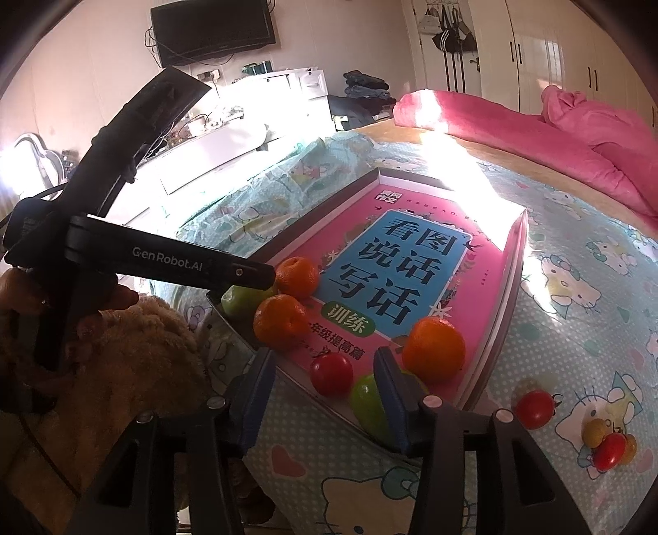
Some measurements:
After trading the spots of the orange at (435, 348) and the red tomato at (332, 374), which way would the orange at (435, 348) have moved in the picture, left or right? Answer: left
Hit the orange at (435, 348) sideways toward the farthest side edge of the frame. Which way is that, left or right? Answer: left
